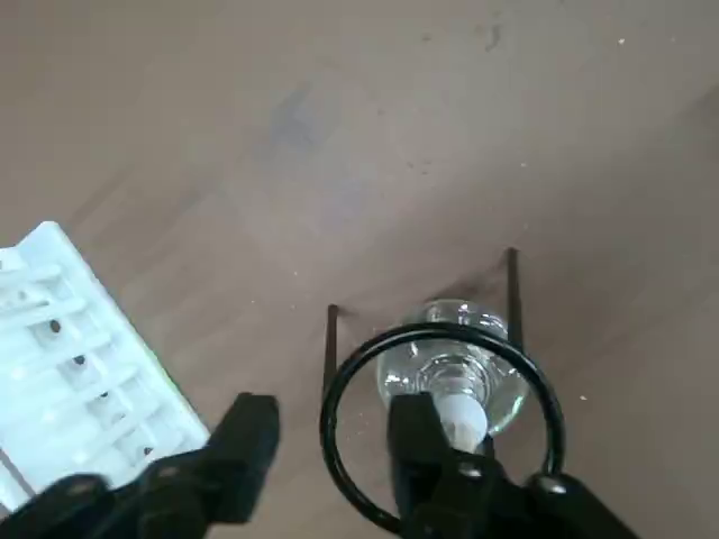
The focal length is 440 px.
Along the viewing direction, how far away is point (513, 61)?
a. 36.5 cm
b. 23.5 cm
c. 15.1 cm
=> b. 23.5 cm
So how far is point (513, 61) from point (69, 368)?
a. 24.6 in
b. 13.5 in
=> b. 13.5 in
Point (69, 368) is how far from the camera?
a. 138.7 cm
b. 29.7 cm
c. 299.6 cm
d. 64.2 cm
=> b. 29.7 cm
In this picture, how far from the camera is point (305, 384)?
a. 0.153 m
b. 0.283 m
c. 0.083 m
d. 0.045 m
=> b. 0.283 m
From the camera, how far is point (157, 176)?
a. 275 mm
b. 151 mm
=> a. 275 mm
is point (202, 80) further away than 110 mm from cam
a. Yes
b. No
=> a. Yes
